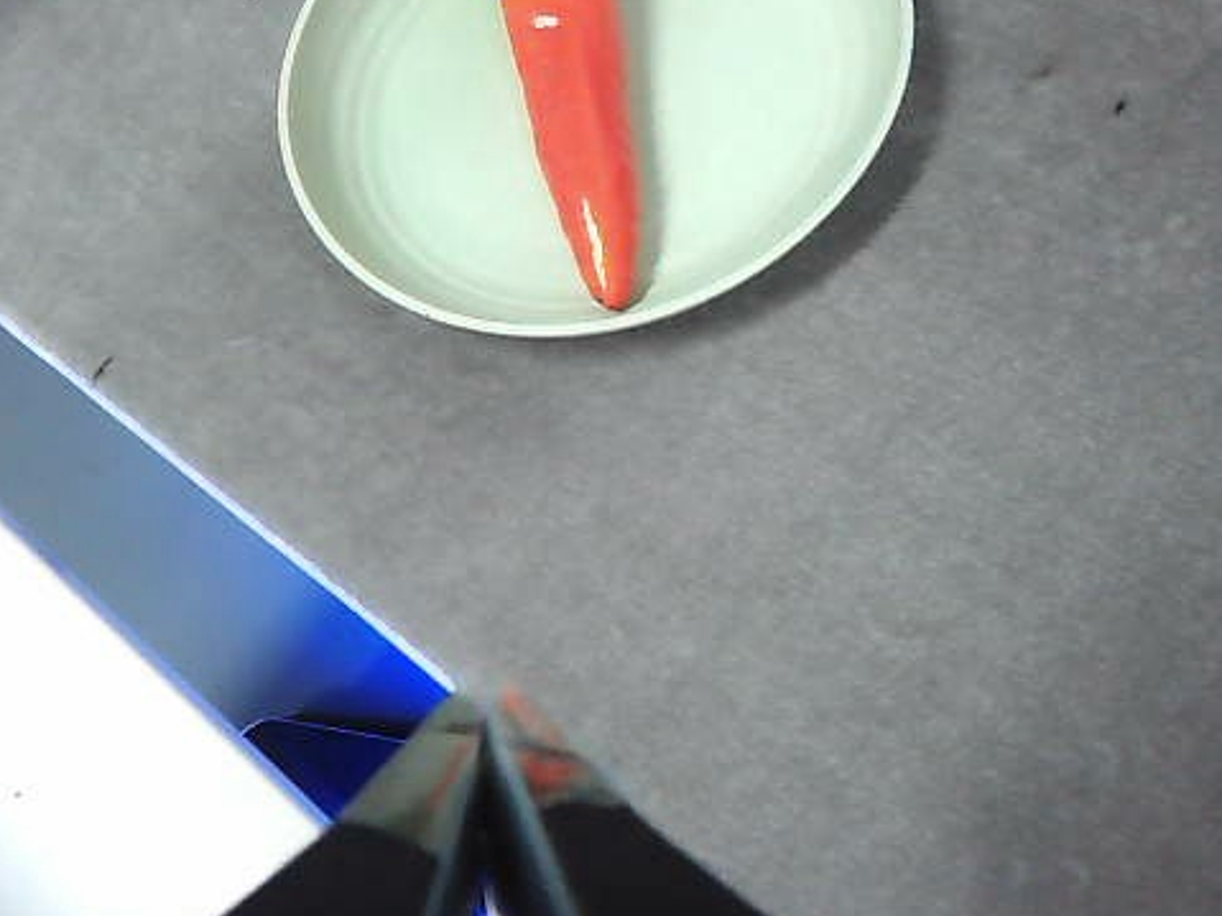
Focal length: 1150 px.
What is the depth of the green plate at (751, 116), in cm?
35.6
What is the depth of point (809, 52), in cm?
36.4
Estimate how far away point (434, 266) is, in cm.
37.0
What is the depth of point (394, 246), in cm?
37.5
